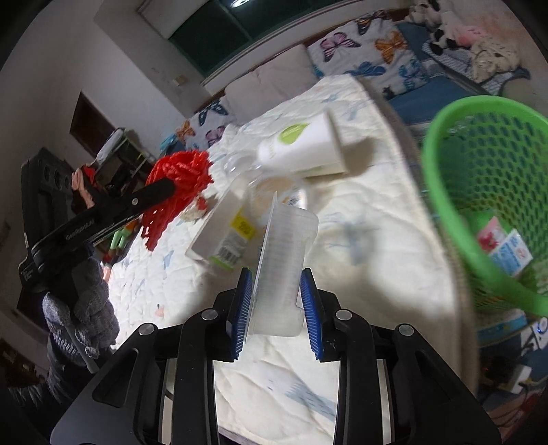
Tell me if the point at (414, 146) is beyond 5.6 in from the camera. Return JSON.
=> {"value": true}
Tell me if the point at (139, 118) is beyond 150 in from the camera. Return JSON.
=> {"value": false}
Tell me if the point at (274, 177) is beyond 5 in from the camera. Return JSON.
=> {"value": true}
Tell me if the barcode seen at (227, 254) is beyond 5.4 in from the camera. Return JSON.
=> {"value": true}
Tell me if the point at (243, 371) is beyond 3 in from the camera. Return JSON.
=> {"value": true}
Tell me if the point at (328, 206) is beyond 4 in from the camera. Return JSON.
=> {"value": true}
